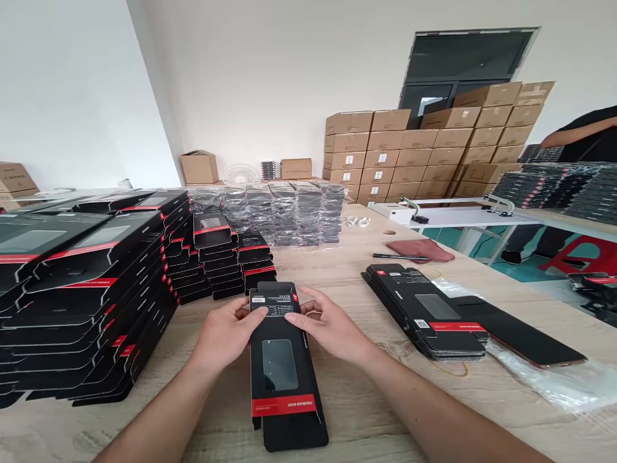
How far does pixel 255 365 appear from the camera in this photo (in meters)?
0.271

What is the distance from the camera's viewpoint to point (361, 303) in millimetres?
495

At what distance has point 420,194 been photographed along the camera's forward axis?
112.44 inches

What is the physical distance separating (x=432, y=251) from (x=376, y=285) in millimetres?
321

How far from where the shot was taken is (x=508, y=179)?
135.4 cm

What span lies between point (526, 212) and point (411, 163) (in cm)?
146.7

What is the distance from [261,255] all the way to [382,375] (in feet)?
1.074

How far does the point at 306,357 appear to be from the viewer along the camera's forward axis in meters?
0.302

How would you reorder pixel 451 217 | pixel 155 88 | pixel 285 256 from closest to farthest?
pixel 285 256 < pixel 451 217 < pixel 155 88

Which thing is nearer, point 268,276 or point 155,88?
point 268,276

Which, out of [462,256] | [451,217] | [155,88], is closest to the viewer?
[462,256]

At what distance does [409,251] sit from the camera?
73.1 cm

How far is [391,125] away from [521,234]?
170.0 cm

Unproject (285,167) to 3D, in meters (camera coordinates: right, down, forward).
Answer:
(-0.278, -0.973, 2.307)

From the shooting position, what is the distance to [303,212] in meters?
0.669

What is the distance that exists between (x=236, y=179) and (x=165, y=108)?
110.8 centimetres

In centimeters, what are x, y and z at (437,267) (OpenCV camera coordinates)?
(34.9, 13.4, 66.4)

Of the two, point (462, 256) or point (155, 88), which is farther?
point (155, 88)

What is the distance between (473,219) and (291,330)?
4.420 feet

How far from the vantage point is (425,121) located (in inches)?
103.48

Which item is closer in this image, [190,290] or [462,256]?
[190,290]

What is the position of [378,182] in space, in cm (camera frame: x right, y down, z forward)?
(76.3, -74.4, 254.5)

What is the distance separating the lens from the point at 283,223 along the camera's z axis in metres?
0.674
